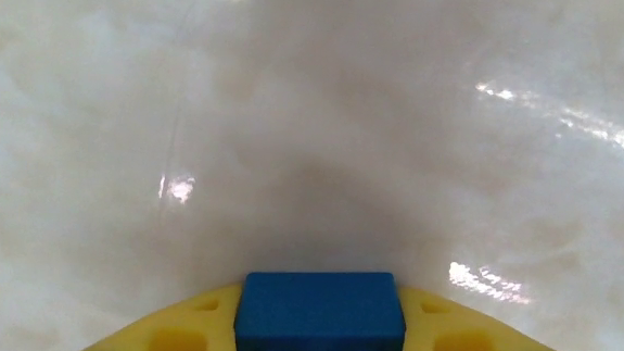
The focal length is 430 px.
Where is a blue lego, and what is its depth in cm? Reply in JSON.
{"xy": [320, 336], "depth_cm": 7.2}
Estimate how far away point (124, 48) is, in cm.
7.7
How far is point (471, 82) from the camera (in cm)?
7.8
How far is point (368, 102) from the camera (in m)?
0.080
